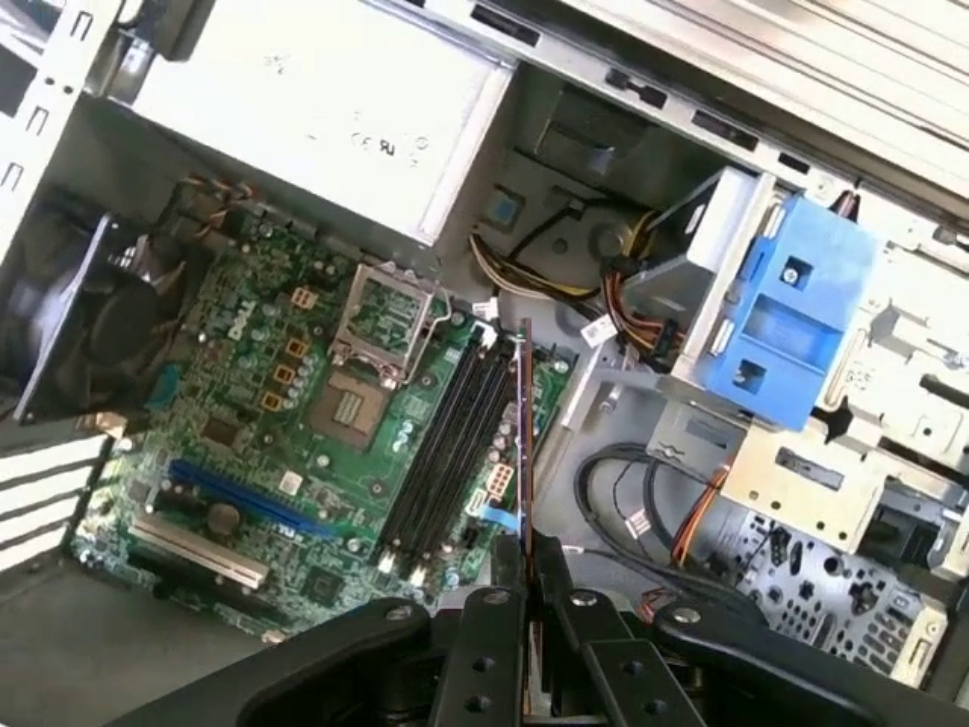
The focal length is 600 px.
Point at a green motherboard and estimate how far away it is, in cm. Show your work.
Pixel: (314, 367)
Endpoints: (245, 629), (403, 273)
Apparent span = sqrt((403 - 245)**2 + (629 - 273)**2) = 389 px
Real span ~ 24.7 cm
Distance = focal length * real span / apparent span = 600 * 24.7 / 389 = 38.1 cm
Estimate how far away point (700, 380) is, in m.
0.235
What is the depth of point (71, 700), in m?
0.279
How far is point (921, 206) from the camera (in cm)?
22.7
